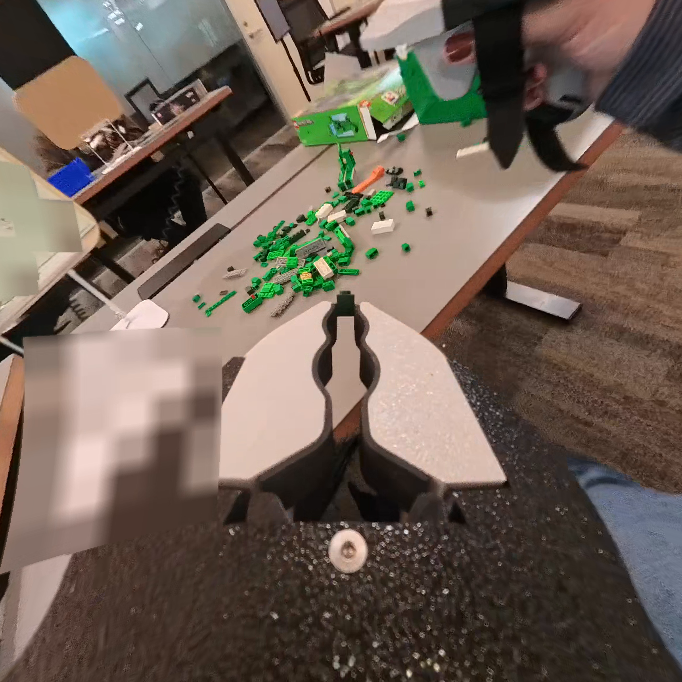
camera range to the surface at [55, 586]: 34.7 centimeters
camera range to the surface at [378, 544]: 5.2 centimeters
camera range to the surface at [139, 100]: 226.0 centimeters
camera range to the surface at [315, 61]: 280.2 centimeters
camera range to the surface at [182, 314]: 59.2 centimeters
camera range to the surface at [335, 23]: 217.5 centimeters
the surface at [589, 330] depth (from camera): 96.1 centimeters
